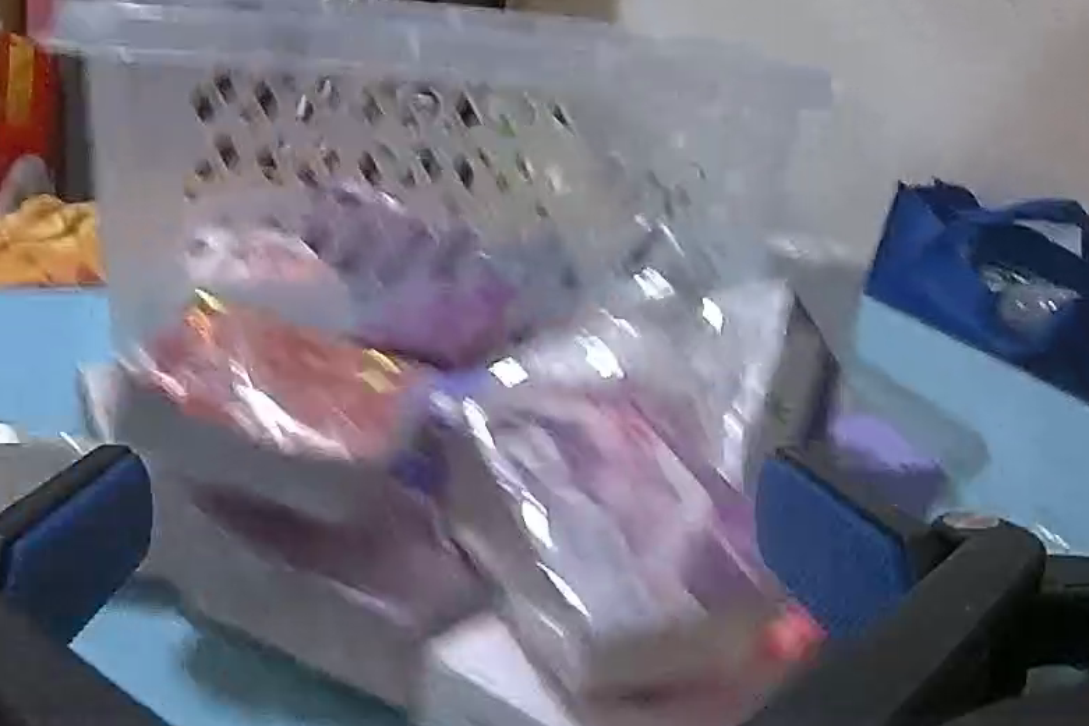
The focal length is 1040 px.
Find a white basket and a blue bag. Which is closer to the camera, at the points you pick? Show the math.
White basket: pixel (223, 98), depth ≈ 31.5 cm
Blue bag: pixel (966, 268), depth ≈ 75.5 cm
Compare the depths: 31.5 < 75.5
Answer: white basket
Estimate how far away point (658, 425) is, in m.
0.203
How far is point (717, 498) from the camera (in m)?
0.184
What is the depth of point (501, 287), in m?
0.358
